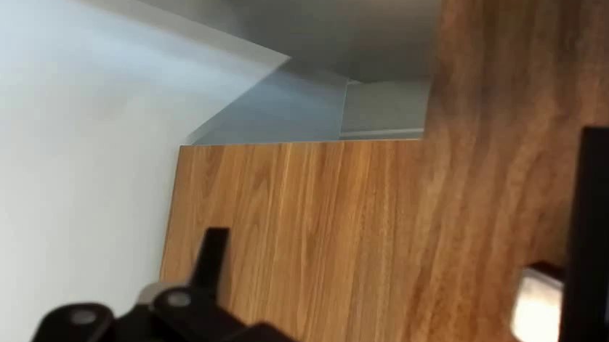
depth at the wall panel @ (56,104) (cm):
72
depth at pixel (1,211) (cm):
68
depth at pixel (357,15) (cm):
65
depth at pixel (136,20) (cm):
80
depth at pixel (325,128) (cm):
102
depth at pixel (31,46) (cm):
70
